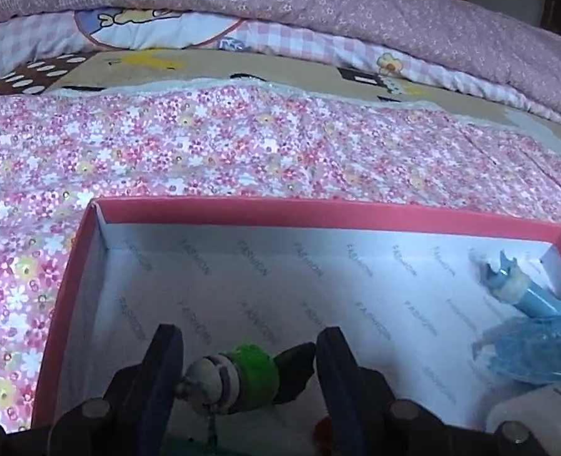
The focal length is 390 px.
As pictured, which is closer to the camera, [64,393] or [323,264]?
[64,393]

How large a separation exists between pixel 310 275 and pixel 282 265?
1.4 centimetres

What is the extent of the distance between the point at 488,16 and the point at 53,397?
92.1cm

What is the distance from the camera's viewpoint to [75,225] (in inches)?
6.98

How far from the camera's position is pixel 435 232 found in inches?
7.59

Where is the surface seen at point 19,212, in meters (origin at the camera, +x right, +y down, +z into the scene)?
(-0.156, -0.010, 0.191)

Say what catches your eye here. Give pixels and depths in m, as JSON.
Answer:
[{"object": "red-rimmed white box", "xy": [325, 214], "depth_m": 0.175}]

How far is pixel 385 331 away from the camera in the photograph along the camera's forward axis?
6.56 inches

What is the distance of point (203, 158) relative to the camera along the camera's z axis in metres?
0.277

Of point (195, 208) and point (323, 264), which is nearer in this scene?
point (195, 208)

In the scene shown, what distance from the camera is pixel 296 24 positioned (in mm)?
560

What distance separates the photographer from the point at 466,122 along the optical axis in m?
0.469

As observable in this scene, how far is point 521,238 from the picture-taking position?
20.5 cm

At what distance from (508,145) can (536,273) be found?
30.9 cm

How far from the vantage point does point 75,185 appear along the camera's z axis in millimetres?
222

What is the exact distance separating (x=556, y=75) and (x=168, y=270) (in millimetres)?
924

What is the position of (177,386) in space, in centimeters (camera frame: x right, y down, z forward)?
(-2.9, 4.7, 10.2)

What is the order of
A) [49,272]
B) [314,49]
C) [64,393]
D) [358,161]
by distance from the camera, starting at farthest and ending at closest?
[314,49], [358,161], [49,272], [64,393]
